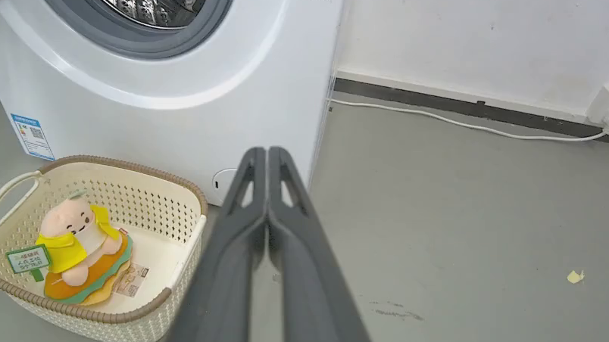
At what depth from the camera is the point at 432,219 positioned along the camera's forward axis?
0.81 m

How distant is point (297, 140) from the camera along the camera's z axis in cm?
55.7

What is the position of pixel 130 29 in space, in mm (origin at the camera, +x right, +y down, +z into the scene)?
(-276, -225, 546)

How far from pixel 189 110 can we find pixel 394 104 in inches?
27.25

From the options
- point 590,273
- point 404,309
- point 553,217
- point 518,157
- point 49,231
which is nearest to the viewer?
point 49,231

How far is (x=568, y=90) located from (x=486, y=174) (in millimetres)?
325

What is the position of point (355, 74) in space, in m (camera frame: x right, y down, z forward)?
(0.144, -0.276, 1.064)

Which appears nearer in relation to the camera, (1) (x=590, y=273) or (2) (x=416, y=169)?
(1) (x=590, y=273)

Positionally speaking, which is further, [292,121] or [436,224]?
[436,224]

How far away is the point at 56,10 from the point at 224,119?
0.31m

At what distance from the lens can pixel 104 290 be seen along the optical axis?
55.6 centimetres

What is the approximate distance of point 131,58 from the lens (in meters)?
0.54

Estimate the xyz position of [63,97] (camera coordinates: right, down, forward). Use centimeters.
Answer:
(-42.1, -12.6, 59.4)

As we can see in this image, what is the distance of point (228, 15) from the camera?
46.2cm

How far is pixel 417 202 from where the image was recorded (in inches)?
32.94

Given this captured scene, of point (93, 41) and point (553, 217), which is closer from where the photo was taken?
point (93, 41)

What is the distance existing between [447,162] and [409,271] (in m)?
0.34

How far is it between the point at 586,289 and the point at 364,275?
400 millimetres

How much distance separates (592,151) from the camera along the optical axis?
1033 millimetres

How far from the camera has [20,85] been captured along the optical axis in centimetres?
59.5

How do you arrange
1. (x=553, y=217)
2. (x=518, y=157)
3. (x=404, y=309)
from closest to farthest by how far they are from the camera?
1. (x=404, y=309)
2. (x=553, y=217)
3. (x=518, y=157)

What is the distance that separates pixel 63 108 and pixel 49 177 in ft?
0.43

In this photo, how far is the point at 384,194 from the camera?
0.84 m
